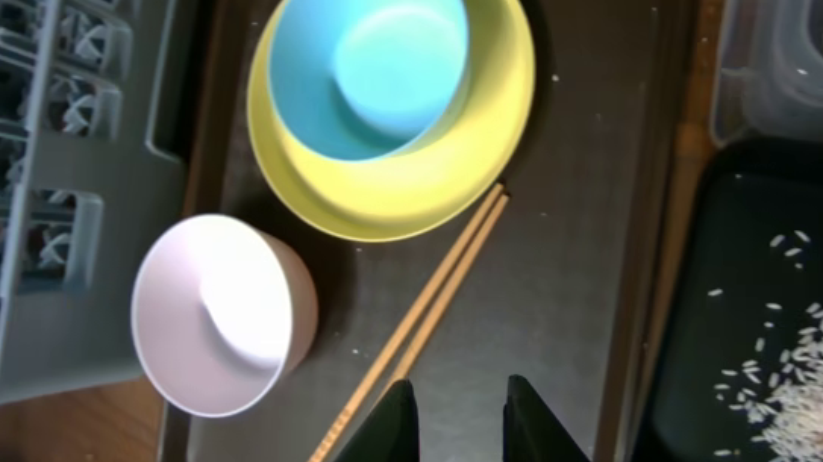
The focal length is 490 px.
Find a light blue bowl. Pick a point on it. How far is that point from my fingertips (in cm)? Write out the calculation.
Where the fingertips would meet: at (449, 420), depth ≈ 9.5 cm
Light blue bowl: at (369, 50), depth ≈ 31.1 cm
Forward = object depth − fingertip depth = 31.1 − 9.5 = 21.6 cm
Right of the fingertips ≈ -5.1 cm
Down from the fingertips ≈ -15.5 cm
Straight-line distance = √(forward² + right² + down²) = √(21.6² + (-5.1)² + (-15.5)²) = 27.1 cm
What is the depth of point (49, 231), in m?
0.296
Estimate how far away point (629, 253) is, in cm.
26.3
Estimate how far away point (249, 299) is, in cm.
33.4
